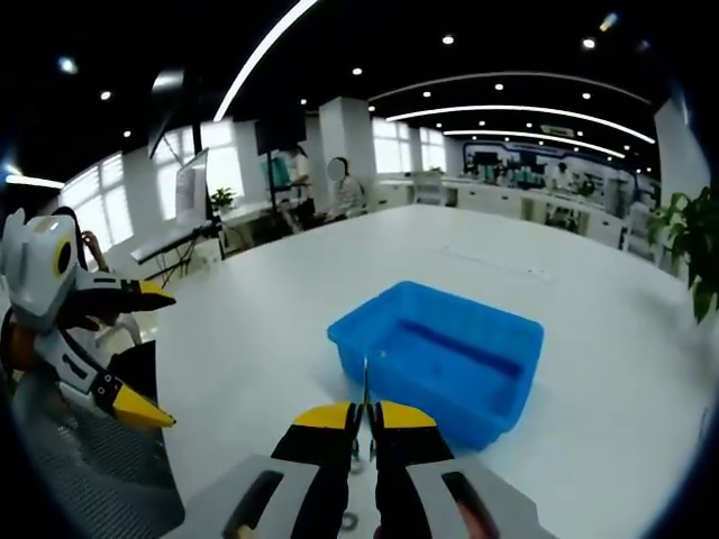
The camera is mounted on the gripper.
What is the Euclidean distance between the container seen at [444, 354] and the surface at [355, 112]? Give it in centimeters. 453.5 centimeters
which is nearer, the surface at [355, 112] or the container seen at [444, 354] the container seen at [444, 354]
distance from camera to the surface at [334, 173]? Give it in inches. 82.3 inches
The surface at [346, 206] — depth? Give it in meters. 2.208 meters
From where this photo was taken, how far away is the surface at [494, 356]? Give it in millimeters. 206 millimeters
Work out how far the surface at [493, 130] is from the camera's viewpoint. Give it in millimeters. 4120 millimeters
